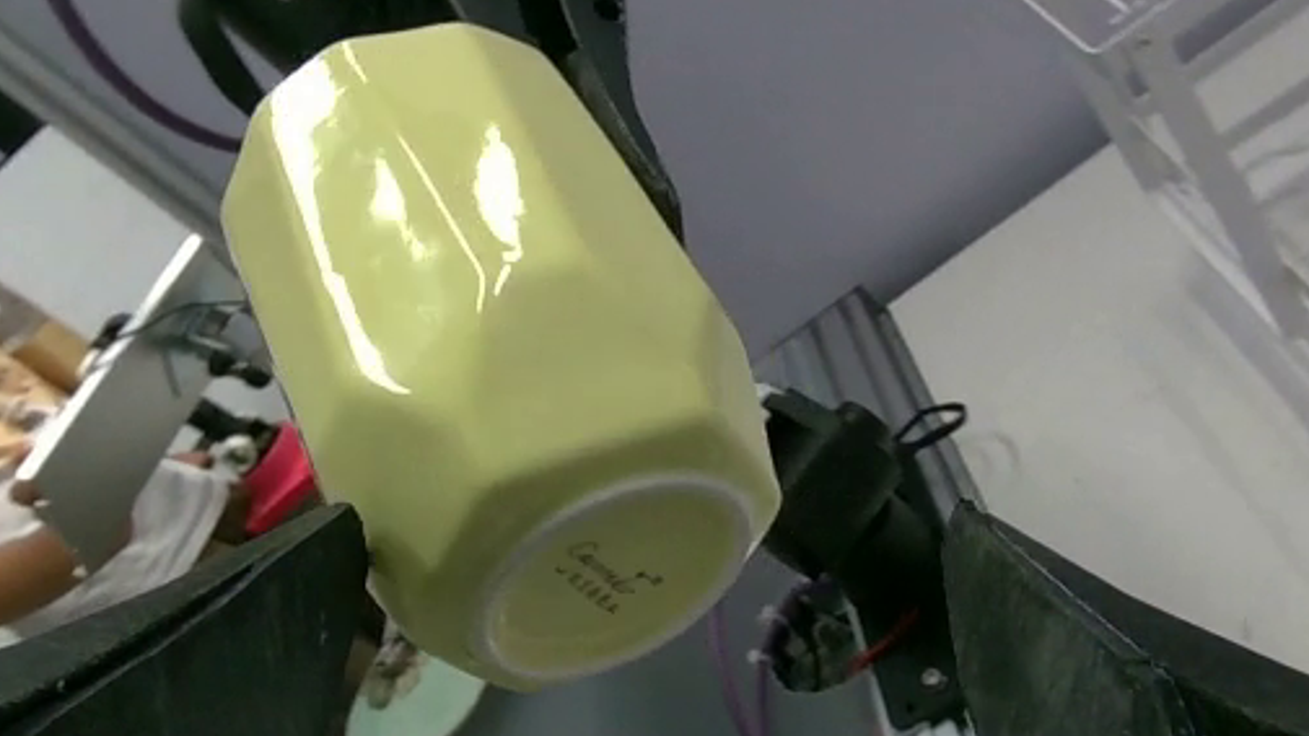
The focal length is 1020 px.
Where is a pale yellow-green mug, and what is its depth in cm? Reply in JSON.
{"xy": [514, 366], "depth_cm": 14.5}
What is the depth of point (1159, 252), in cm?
65.2
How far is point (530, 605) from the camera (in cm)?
15.6
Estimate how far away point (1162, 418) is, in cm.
57.3
